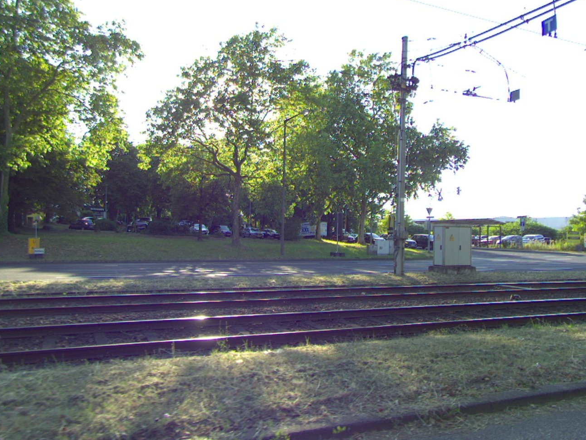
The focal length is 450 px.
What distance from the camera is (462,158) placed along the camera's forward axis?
1880 inches

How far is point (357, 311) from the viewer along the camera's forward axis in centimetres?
883

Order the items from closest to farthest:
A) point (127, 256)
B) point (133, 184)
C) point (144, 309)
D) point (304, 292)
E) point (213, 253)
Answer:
point (144, 309) → point (304, 292) → point (127, 256) → point (213, 253) → point (133, 184)

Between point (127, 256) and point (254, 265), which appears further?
point (127, 256)

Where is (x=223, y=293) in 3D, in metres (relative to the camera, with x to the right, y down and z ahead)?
(-1.74, 1.76, 11.03)

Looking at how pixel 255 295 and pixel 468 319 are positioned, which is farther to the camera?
pixel 255 295

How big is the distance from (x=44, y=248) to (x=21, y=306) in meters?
20.9

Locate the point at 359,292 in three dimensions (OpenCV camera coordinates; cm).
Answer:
(178, 189, 1248)

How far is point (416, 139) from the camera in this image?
165 ft

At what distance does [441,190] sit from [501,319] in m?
39.6

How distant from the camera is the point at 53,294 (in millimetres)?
9780

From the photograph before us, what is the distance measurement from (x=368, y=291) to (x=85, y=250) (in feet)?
73.0

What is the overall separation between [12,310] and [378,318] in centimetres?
669

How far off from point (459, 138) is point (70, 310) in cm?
4483

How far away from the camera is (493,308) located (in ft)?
33.0

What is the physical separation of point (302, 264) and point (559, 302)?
1331cm

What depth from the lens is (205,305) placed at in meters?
9.17

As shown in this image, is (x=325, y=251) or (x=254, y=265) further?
(x=325, y=251)

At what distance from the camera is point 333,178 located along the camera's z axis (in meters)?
37.1

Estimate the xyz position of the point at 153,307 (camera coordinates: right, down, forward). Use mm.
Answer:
(-2803, 1689, 8676)

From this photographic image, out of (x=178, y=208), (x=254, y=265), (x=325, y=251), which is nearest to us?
(x=254, y=265)

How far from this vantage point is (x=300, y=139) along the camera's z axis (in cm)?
3450

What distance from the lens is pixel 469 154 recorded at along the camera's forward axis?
1896 inches
